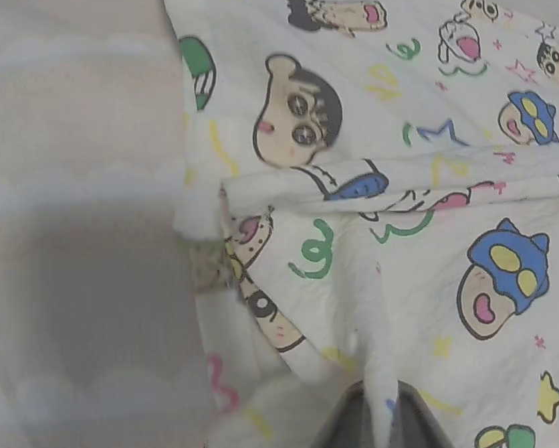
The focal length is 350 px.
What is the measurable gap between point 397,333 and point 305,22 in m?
0.162

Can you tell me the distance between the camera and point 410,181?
11.1 centimetres

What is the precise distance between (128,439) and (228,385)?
3.7cm

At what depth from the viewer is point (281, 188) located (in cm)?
10.9

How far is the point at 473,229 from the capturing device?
0.115 metres

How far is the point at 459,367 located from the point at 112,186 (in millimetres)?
141

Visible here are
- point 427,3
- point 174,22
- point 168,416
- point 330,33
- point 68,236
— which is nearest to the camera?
point 168,416

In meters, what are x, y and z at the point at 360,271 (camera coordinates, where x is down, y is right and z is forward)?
(0.015, 0.025, 0.105)

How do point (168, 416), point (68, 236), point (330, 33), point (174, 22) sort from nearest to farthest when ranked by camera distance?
point (168, 416) < point (68, 236) < point (174, 22) < point (330, 33)

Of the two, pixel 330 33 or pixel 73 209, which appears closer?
pixel 73 209

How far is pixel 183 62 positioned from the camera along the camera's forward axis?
16.1cm

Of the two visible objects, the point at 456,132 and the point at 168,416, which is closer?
the point at 168,416

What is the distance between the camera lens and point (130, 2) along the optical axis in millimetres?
176

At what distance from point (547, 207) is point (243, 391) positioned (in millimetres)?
147

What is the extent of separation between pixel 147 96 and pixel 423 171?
124 mm

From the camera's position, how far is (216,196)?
0.429ft

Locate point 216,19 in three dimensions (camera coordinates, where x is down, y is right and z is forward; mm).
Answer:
(-91, -33, 146)

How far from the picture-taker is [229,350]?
11.5cm

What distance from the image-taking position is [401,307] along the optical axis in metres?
0.104

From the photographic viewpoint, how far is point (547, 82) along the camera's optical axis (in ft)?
0.630

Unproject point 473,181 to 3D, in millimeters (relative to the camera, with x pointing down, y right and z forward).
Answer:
(-16, 71, 114)

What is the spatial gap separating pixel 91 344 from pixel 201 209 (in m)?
0.060

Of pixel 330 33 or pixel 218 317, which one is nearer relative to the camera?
pixel 218 317
